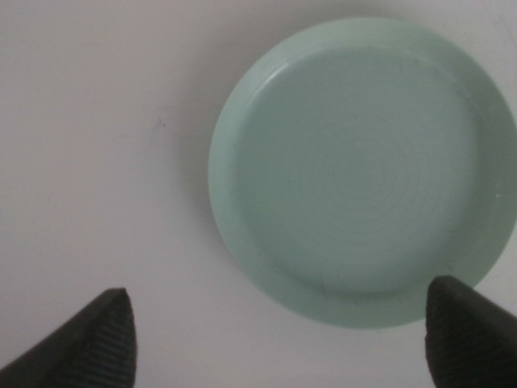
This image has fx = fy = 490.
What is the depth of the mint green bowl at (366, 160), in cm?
28.2
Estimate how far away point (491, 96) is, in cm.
28.2
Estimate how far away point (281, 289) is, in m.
0.29
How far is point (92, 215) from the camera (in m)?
0.30
